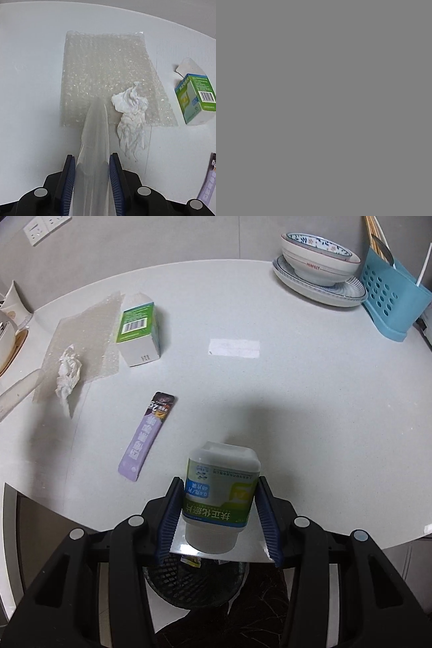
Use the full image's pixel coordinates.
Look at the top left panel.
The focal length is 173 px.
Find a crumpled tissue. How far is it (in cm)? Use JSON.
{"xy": [131, 115], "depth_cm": 24.6}
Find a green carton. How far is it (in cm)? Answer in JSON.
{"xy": [197, 95], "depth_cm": 23.1}
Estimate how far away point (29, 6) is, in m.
0.437
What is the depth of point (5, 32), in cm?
37.6
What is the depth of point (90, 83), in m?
0.295
